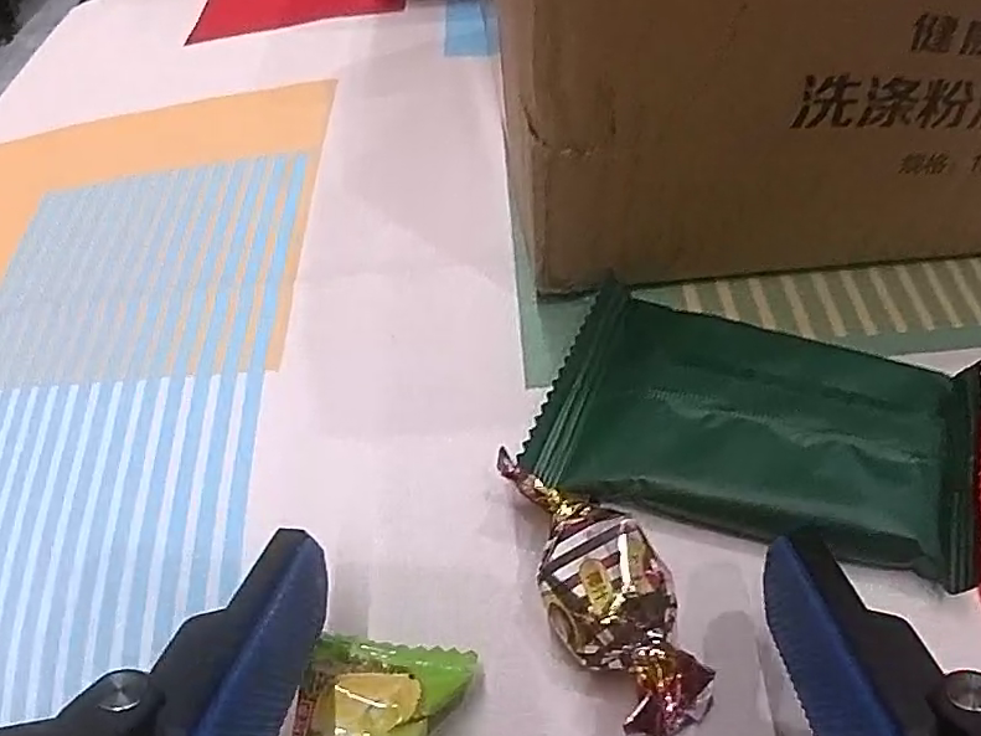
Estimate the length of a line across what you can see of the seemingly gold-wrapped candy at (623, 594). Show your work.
Real size ≈ 2.2 cm
Opposite edges: (550, 626), (669, 575)
Size in pixels = sqrt((669 - 550)^2 + (626 - 575)^2) = 129 px
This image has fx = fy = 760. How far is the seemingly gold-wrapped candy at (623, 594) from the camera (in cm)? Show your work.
Distance from the camera = focal length * real size / size in pixels = 760 * 2.2 / 129 = 13.0 cm
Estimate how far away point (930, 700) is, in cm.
7.2
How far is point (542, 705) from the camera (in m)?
0.122
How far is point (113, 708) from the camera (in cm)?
6.8
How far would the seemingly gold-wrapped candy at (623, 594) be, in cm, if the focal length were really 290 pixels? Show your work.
Distance from the camera = focal length * real size / size in pixels = 290 * 2.2 / 129 = 4.9 cm
